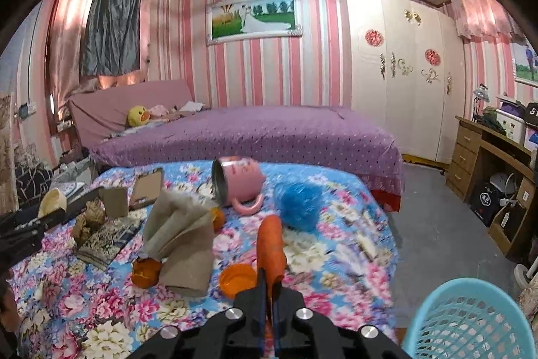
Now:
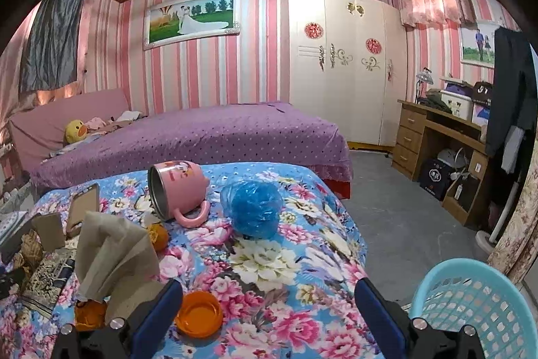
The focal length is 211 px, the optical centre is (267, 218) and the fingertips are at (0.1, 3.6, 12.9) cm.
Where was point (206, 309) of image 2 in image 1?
[246, 279]
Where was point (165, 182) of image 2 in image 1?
[227, 174]
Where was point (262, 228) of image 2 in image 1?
[303, 222]
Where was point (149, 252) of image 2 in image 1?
[207, 228]
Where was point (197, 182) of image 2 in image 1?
[255, 177]
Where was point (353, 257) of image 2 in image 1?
[378, 259]
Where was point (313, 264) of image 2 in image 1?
[341, 257]
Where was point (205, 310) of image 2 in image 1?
[245, 279]
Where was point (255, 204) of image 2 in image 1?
[300, 200]
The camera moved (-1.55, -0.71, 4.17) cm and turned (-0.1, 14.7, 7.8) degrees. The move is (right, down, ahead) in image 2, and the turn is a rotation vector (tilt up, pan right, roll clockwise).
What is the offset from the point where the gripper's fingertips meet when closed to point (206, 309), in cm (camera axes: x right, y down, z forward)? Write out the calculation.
In image 1: (246, 279)
Lens distortion: too large to triangulate
Estimated depth ≈ 15.8 cm
Right of the camera ≈ -5.0 cm
Down from the camera ≈ 7.6 cm
Offset = (right, down, depth) - fingertips = (-5.0, 7.6, 15.8) - (0.1, 3.6, 12.9) = (-5.1, 4.0, 2.9) cm
Between the fingers? no
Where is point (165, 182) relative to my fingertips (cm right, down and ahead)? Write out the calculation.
In image 1: (227, 174)
Lens distortion: small
Without the rotation = (227, 174) rotated by (0.1, -14.7, -7.8) degrees = (160, 180)
Disparity in x = 160 - 165 = -5 px, too small to triangulate
Estimated depth ≈ 22.5 cm
Right of the camera ≈ -12.0 cm
Down from the camera ≈ -4.1 cm
Offset = (right, down, depth) - fingertips = (-12.0, -4.1, 22.5) - (0.1, 3.6, 12.9) = (-12.1, -7.7, 9.6) cm
Between the fingers? no
